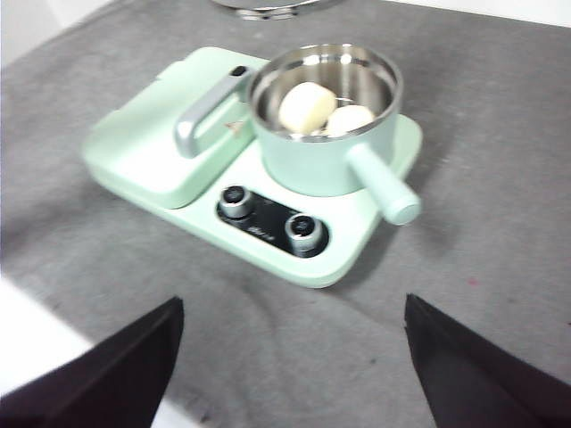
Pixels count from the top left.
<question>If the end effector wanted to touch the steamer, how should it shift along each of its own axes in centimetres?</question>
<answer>right by 3.1 centimetres, up by 0.3 centimetres and forward by 33.7 centimetres</answer>
